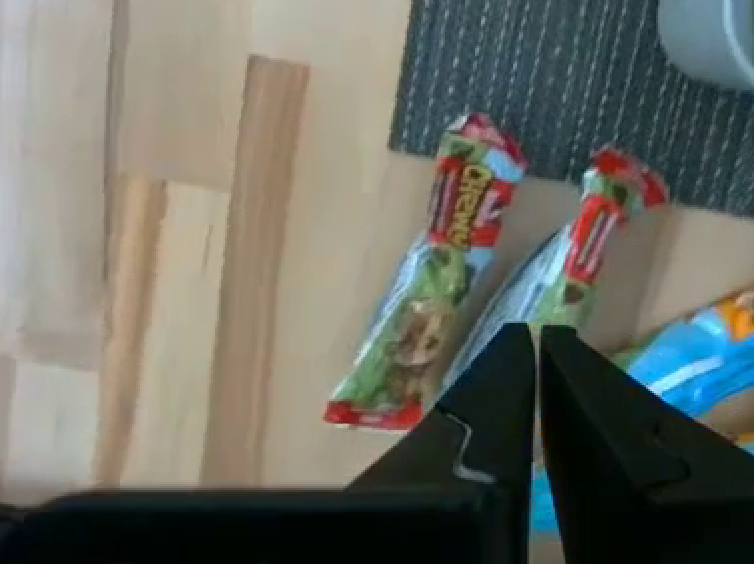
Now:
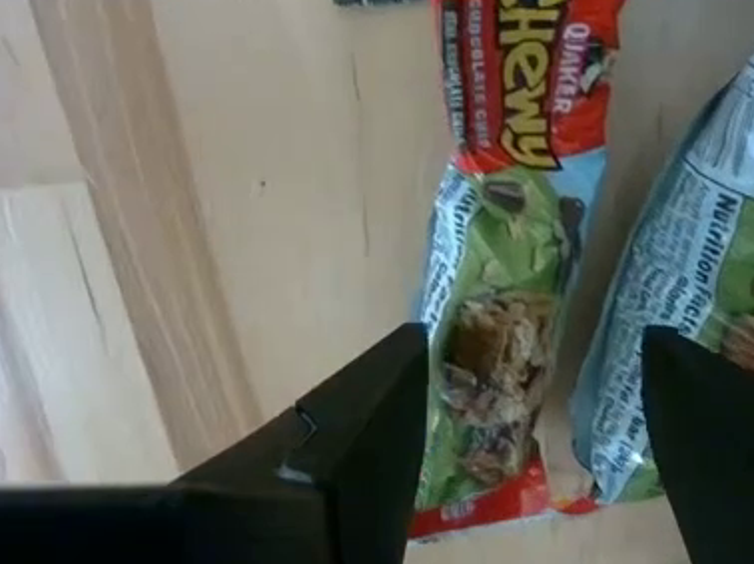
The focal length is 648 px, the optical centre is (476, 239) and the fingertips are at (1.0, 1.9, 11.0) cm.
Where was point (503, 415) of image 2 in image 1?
[413, 360]
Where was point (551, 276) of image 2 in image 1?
[452, 296]
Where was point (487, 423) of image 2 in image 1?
[404, 361]
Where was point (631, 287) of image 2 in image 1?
[493, 315]
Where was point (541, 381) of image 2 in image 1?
[436, 347]
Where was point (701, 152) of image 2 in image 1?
[536, 261]
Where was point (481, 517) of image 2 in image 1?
[386, 424]
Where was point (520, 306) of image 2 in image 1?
[434, 307]
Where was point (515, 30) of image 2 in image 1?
[465, 187]
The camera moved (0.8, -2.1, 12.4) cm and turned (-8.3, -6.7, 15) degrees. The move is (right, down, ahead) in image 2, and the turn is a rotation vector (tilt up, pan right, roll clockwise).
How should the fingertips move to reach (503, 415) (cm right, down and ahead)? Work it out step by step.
Match in image 1: (413, 360)
Lens distortion: small
Without the rotation = (413, 360) rotated by (8.3, 6.7, -15) degrees = (509, 268)
Parallax in y = 268 - 415 = -147 px
Pixels from centre = 268 - 239 = 29 px
Depth = (focal length * move down - pixels from centre * move ahead) / parallax = (648 * (-2.1) - 29 * 12.4) / (-147) = (-1360.8 - 359.6) / (-147) = -1720.4 / (-147) = 11.7 cm
Right of the camera = (x - centre x) * depth / focal length = (503 - 476) * 11.7 / 648 = 0.5 cm
Down from the camera = (y - centre y) * depth / focal length = (415 - 239) * 11.7 / 648 = 3.2 cm
From the fingertips = (right, down, depth) - fingertips = (0.5, 3.2, 11.7) - (1.0, 1.9, 11.0) = (-0.5, 1.3, 0.7) cm
Between the fingers? maybe
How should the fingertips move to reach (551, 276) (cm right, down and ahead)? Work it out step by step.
Match in image 1: (452, 296)
Lens distortion: small
Without the rotation = (452, 296) rotated by (8.3, 6.7, -15) degrees = (530, 197)
Parallax in y = 197 - 276 = -79 px
Pixels from centre = 197 - 239 = -42 px
Depth = (focal length * move down - pixels from centre * move ahead) / parallax = (648 * (-2.1) - (-42) * 12.4) / (-79) = (-1360.8 - (-520.8)) / (-79) = -840 / (-79) = 10.6 cm
Right of the camera = (x - centre x) * depth / focal length = (551 - 476) * 10.6 / 648 = 1.2 cm
Down from the camera = (y - centre y) * depth / focal length = (276 - 239) * 10.6 / 648 = 0.6 cm
From the fingertips = (right, down, depth) - fingertips = (1.2, 0.6, 10.6) - (1.0, 1.9, 11.0) = (0.2, -1.3, -0.4) cm
Between the fingers? maybe
